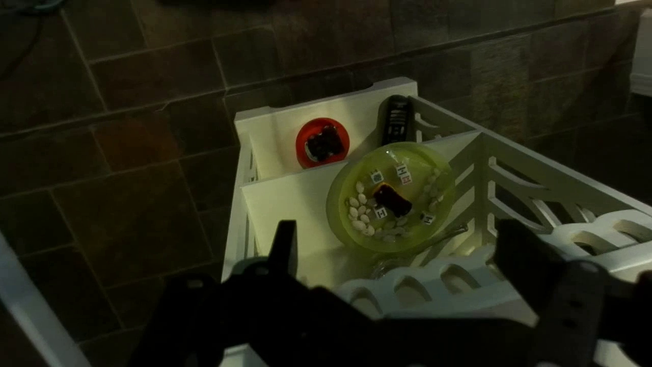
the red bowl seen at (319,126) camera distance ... 805 mm.
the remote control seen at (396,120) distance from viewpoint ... 820 mm.
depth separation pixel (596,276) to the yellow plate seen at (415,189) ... 456 mm.
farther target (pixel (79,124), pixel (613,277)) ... Pixel (79,124).
